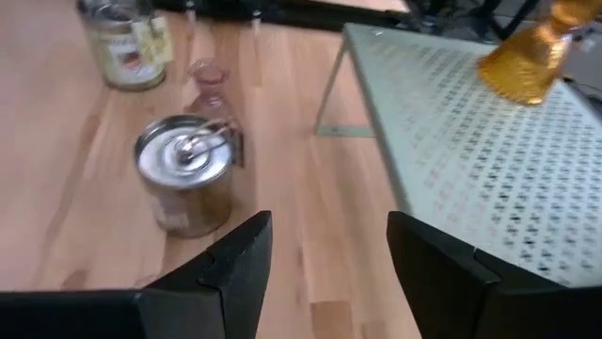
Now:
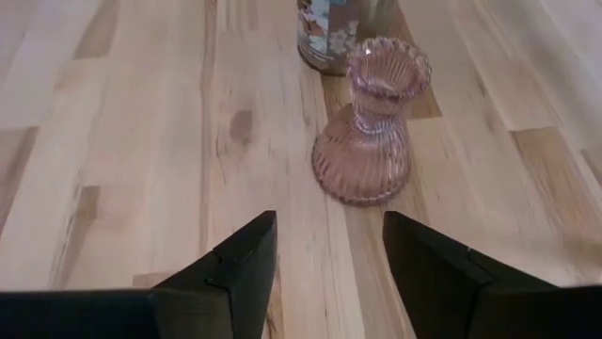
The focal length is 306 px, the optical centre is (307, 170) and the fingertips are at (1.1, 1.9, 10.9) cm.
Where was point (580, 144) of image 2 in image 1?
[362, 317]
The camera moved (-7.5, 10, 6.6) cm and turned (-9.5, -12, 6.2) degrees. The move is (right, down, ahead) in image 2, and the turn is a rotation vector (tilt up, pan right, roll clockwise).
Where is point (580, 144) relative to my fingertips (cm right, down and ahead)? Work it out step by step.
Same point in image 1: (362, 317)
Lens distortion: small
Corrected for the turn = (362, 317) rotated by (9.5, 12, -6.2) degrees = (439, 256)
Disparity in x = 439 - 580 = -141 px
Pixels from centre = 439 - 307 = 132 px
Depth = (focal length * move right - pixels from centre * move ahead) / disparity = (306 * (-7.5) - 132 * 6.6) / (-141) = (-2295 - 871.2) / (-141) = -3166.2 / (-141) = 22.5 cm
Right of the camera ≈ 20.4 cm
Down from the camera ≈ -1.9 cm
Offset = (right, down, depth) - fingertips = (20.4, -1.9, 22.5) - (1.1, 1.9, 10.9) = (19.3, -3.8, 11.6) cm
Between the fingers? no
